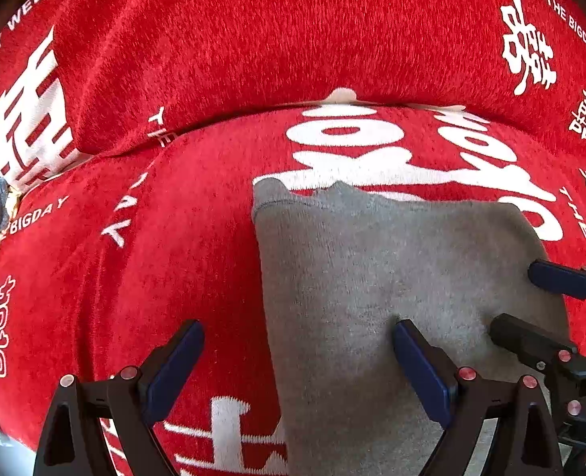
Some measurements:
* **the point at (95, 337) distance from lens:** 15.7 centimetres
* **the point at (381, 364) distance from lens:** 9.3 centimetres
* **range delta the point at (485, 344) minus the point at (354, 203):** -7.0 centimetres
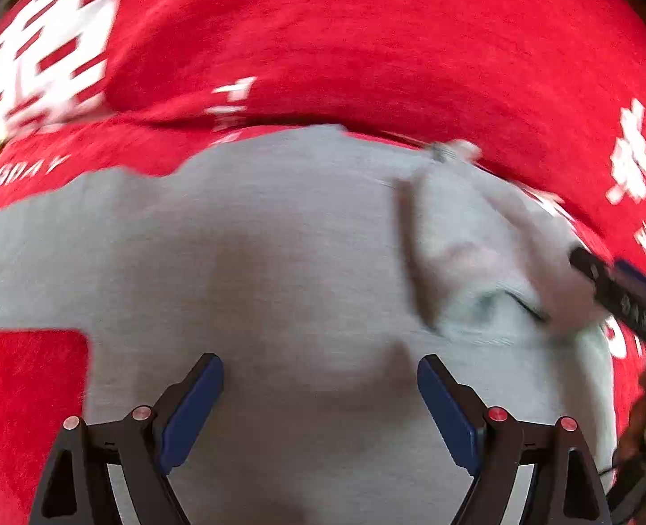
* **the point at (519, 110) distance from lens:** 18.7 centimetres
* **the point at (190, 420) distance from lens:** 6.8 centimetres
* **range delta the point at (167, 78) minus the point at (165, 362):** 9.2 centimetres
